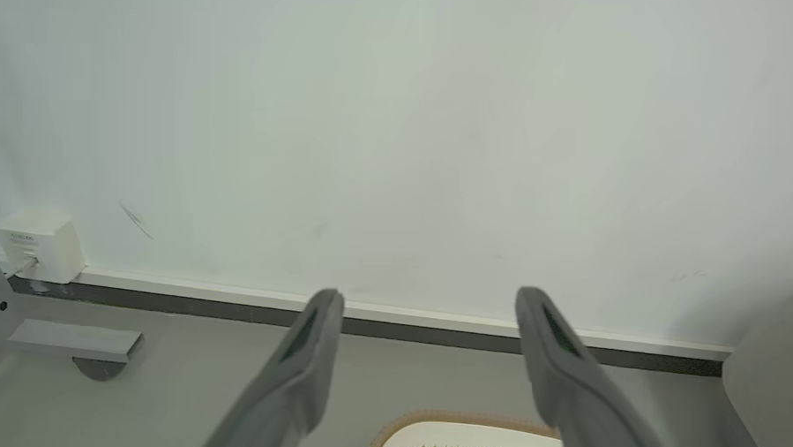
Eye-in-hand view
- Find the distance between the small white box located at x=39, y=246 and the camera. Answer in a sentence.
- The distance between the camera and the small white box located at x=39, y=246 comes out to 612mm.
- narrower than 70mm, the small white box located at x=39, y=246? (yes/no)
- No.
